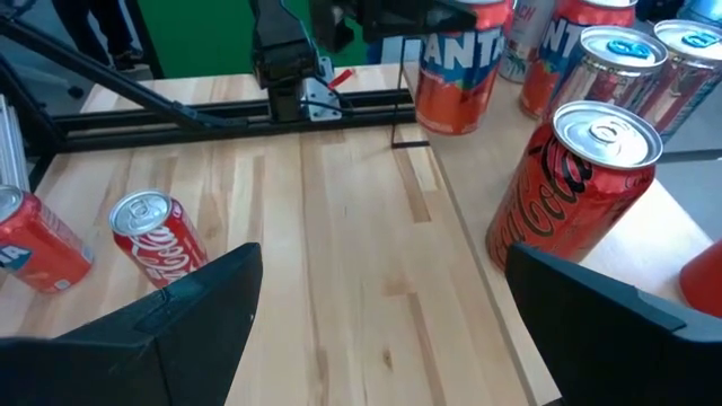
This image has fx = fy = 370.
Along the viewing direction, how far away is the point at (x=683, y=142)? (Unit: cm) Approximately 183.5 cm.
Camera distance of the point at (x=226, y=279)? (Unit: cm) Approximately 8.2 cm.
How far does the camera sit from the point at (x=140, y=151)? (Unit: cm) Approximately 56.5 cm.
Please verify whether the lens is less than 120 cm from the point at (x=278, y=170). Yep.
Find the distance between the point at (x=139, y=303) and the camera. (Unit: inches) Approximately 2.7 in.
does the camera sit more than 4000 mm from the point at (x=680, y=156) Nope.
